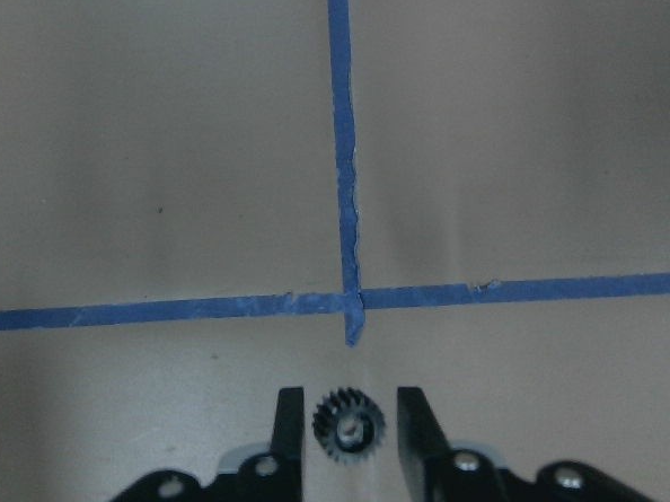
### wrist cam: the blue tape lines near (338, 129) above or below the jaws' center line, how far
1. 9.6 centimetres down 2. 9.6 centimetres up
2.

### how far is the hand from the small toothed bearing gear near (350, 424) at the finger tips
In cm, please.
0.5 centimetres

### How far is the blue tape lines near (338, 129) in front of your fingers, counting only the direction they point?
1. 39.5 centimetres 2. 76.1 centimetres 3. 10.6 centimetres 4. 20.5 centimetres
3.

